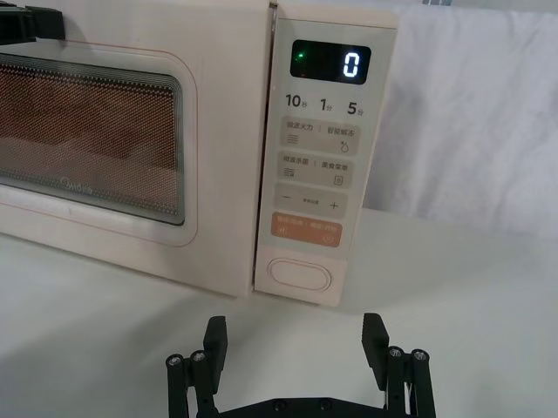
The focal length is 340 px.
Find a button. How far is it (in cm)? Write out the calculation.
Location: (298, 275)
Opposite edges: (267, 267), (330, 281)
Apparent size = sqrt((330 - 267)^2 + (281 - 267)^2) = 65 px
Physical size: about 5.8 cm
Distance from the camera = focal length * physical size / apparent size = 340 * 5.8 / 65 = 30.3 cm
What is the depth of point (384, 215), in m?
0.539
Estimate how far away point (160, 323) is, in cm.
29.6
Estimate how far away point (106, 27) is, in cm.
25.4
